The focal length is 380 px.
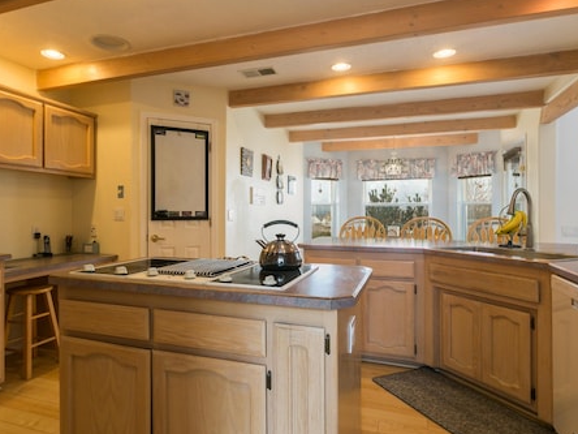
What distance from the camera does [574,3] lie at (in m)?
2.13

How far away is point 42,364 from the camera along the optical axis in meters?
2.97

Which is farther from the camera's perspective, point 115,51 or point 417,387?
point 115,51

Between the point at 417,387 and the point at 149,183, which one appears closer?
the point at 417,387

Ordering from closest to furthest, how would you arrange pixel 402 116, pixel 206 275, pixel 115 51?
pixel 206 275 < pixel 115 51 < pixel 402 116

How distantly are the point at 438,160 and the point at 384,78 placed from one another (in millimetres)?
3993

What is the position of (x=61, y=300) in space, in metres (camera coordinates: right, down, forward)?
(-0.94, 0.34, 1.56)

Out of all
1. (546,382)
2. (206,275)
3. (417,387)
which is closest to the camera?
(206,275)

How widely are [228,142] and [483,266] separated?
109 inches

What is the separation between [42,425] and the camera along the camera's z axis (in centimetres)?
209

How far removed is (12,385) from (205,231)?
1976mm

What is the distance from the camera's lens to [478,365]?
2.43m

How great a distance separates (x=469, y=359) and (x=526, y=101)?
3161 millimetres

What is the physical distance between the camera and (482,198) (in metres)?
6.59

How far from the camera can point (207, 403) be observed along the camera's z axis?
1348 millimetres

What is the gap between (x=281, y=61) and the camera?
11.1ft

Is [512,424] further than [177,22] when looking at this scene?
No

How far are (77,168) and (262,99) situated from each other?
1904 mm

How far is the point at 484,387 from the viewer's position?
2435 mm

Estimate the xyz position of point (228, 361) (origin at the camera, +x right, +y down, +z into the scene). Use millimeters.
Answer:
(-212, 503, 1324)

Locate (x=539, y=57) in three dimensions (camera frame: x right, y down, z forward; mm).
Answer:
(2055, -1306, 3209)

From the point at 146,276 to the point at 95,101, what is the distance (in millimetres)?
2806

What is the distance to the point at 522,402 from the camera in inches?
86.0
